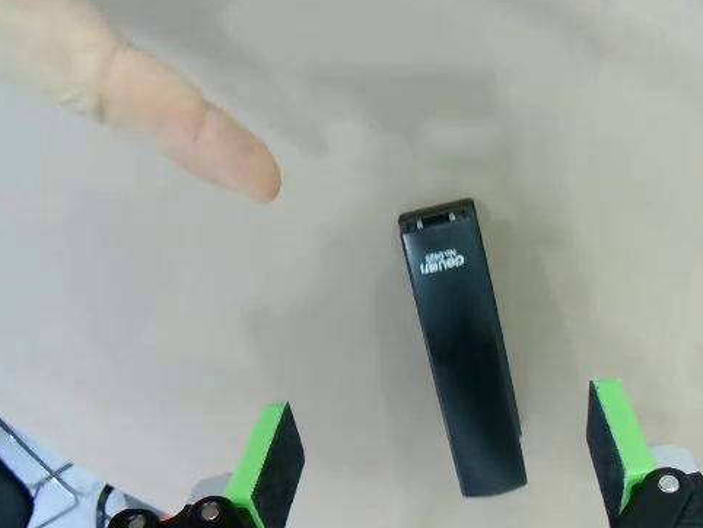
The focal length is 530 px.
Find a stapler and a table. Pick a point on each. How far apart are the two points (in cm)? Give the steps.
Stapler: pixel (463, 343), depth ≈ 19.2 cm
Table: pixel (623, 161), depth ≈ 21.2 cm
Offset in the image plane ≈ 10.4 cm
Depth offset = 21.2 − 19.2 = 2.0 cm
Straight-line distance = √(offset in the image plane² + depth offset²) = √(10.4² + 2.0²) = 10.6 cm
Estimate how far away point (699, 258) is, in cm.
21.9
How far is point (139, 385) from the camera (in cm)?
26.6
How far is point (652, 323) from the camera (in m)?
0.23
